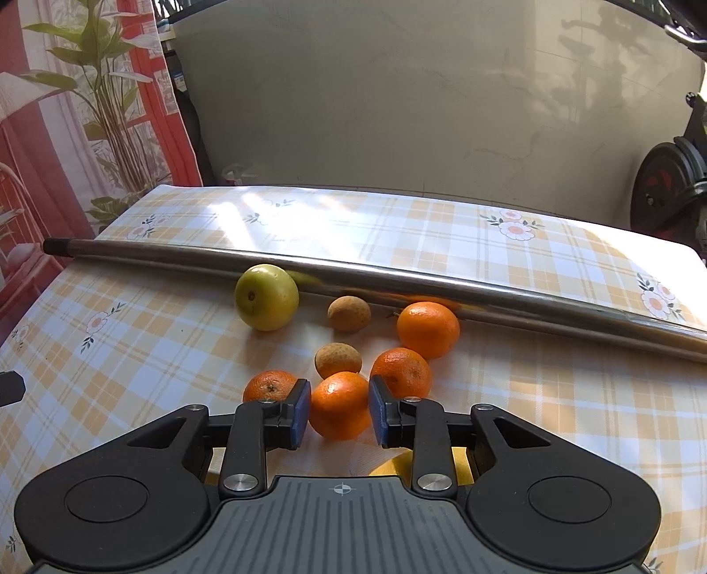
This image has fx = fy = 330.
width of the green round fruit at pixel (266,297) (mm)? That'd be about 49 millimeters.
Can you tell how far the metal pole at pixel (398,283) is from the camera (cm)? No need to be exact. About 25 centimeters from the camera.
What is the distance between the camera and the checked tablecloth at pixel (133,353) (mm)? It's about 263 millimeters away.
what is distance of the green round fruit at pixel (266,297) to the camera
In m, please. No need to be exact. Roughly 0.24 meters from the viewpoint.
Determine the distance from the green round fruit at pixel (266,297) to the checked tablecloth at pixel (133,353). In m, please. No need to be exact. About 0.15 meters.
